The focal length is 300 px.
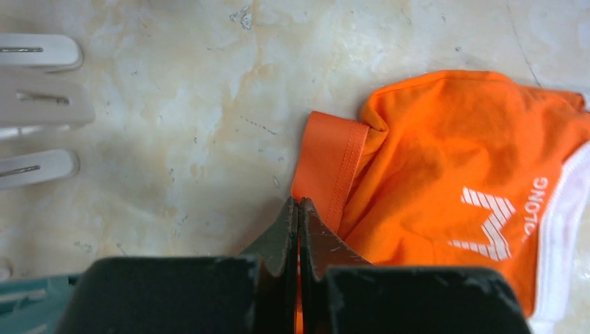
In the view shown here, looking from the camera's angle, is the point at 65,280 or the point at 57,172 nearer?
the point at 65,280

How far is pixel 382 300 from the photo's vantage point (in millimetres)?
31

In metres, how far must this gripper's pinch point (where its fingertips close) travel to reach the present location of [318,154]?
0.028

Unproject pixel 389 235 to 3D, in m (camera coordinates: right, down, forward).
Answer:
(0.045, 0.034, 0.148)

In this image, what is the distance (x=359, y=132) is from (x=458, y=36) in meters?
0.074

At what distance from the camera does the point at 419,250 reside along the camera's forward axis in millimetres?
153

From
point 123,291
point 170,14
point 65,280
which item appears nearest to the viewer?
point 123,291

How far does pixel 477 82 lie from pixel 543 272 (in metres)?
0.102

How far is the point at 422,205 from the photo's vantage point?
0.147 metres

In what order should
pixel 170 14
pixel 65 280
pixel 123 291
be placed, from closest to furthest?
1. pixel 123 291
2. pixel 65 280
3. pixel 170 14

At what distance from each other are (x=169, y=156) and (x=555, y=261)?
0.689 feet

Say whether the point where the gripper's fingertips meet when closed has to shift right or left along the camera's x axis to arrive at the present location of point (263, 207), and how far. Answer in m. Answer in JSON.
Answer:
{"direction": "left", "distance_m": 0.020}

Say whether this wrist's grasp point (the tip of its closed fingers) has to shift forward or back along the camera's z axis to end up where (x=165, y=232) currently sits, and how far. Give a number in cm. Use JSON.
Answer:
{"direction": "forward", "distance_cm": 1.9}

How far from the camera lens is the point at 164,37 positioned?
15.6 centimetres

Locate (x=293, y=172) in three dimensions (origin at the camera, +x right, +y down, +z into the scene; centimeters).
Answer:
(-0.3, 0.3, 16.3)

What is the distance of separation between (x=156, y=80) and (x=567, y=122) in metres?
0.206

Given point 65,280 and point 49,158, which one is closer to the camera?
point 65,280

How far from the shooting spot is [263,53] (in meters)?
0.156

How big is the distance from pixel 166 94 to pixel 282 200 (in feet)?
0.276

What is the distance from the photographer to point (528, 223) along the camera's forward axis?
0.487ft

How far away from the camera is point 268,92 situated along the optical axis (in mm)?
159

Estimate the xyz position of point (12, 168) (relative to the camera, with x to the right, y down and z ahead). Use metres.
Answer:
(-0.148, 0.001, 0.153)

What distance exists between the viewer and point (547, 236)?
0.150 metres

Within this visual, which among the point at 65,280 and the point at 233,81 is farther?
the point at 233,81

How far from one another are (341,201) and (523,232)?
0.303 feet

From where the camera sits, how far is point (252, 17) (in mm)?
154

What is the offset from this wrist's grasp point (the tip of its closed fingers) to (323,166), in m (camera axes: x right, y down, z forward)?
(0.012, -0.019, 0.005)
